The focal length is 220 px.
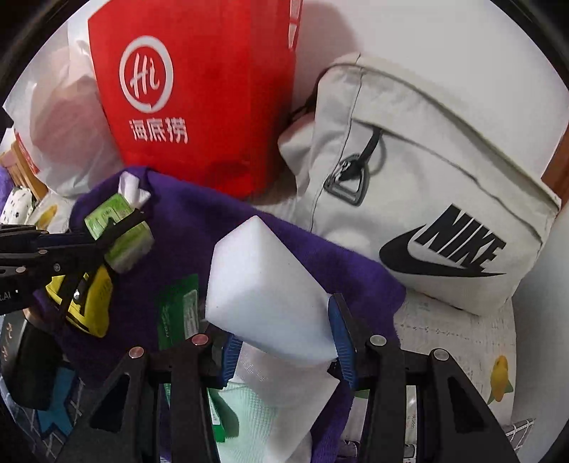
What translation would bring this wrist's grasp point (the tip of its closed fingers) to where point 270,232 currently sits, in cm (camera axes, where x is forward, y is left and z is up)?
(-2.7, 1.0, 4.1)

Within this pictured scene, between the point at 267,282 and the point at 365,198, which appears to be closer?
the point at 267,282

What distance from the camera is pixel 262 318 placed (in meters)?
0.080

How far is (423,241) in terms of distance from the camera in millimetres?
148

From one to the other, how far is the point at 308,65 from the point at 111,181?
284mm

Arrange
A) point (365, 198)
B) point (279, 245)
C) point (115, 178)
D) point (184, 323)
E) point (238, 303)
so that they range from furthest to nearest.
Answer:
point (115, 178) > point (365, 198) > point (184, 323) > point (279, 245) > point (238, 303)

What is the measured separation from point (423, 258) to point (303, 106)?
8.14 inches

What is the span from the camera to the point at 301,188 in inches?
8.45

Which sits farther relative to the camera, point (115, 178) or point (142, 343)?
point (115, 178)

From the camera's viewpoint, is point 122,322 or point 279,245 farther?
point 122,322

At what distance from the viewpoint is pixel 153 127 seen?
175 millimetres

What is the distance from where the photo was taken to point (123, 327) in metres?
0.143

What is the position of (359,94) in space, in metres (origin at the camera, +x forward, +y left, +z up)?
(0.137, -0.055, 0.115)

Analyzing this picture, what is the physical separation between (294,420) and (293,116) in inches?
10.53

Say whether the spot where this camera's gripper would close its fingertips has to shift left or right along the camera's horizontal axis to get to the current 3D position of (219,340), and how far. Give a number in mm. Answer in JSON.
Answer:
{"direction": "left", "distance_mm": 29}

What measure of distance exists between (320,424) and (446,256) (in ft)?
0.520

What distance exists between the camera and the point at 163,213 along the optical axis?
0.218 m

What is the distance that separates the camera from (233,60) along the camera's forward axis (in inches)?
4.53

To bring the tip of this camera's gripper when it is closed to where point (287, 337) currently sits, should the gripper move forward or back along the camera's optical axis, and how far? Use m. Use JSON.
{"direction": "back", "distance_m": 0.041}

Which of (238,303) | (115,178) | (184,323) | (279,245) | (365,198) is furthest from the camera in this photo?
(115,178)

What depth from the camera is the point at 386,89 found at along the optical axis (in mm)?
124

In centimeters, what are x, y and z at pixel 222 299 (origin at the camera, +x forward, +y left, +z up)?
(7.7, 2.5, -2.1)

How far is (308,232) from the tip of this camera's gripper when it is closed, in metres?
0.073

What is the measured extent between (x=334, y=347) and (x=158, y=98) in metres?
0.246

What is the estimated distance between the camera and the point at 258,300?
0.252 ft

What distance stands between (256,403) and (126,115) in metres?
0.298

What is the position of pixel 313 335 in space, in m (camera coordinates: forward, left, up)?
(0.096, -0.011, -0.044)
